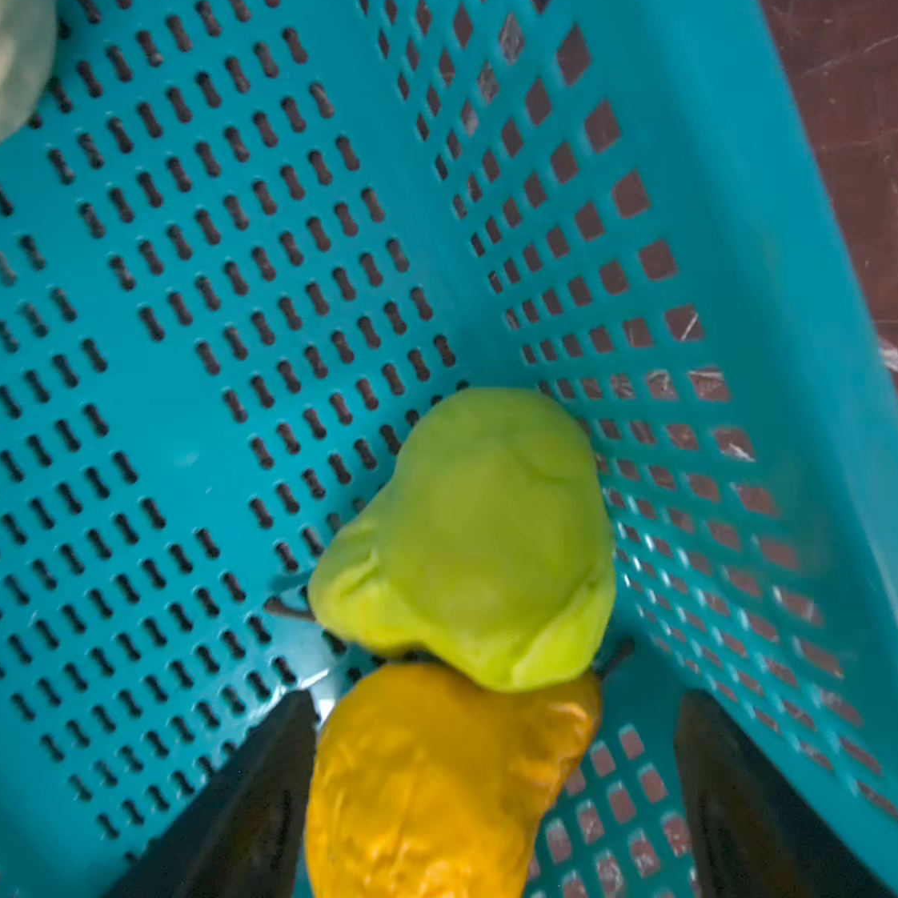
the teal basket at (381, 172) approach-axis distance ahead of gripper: 4.3 inches
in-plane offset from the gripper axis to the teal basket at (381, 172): left 1.4 inches, up 3.0 inches
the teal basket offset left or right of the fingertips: left 1.4 inches
